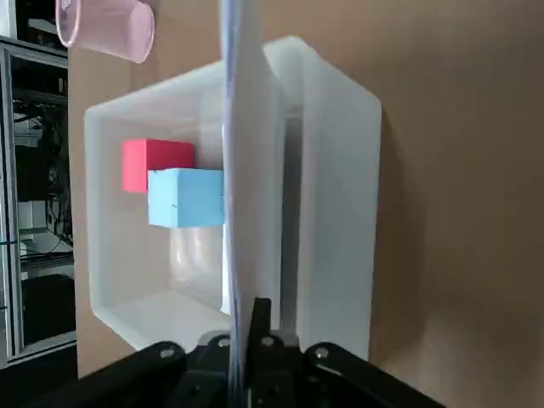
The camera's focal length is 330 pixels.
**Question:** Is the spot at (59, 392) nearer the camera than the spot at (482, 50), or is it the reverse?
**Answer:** the spot at (59, 392)

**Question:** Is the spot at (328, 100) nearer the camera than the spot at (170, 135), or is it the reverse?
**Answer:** the spot at (328, 100)

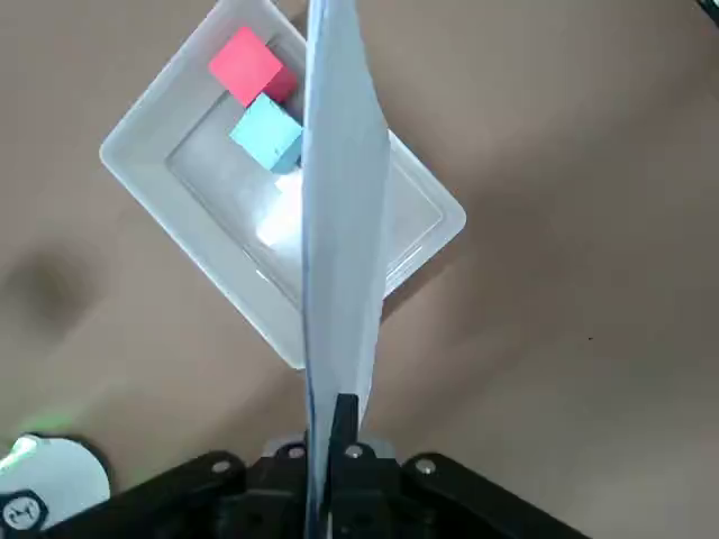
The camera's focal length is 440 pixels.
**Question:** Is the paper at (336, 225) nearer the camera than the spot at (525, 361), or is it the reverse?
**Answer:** the paper at (336, 225)

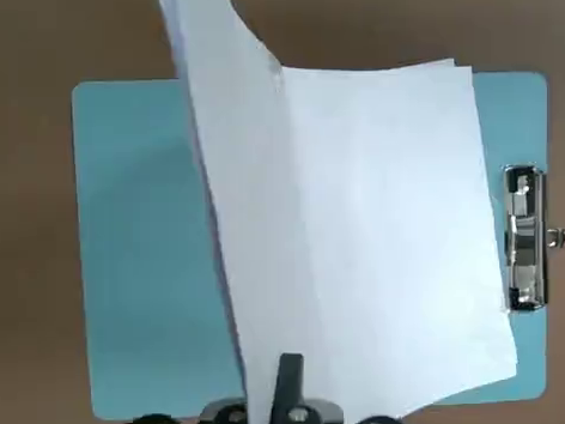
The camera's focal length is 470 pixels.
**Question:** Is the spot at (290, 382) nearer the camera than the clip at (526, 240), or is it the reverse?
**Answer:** the spot at (290, 382)

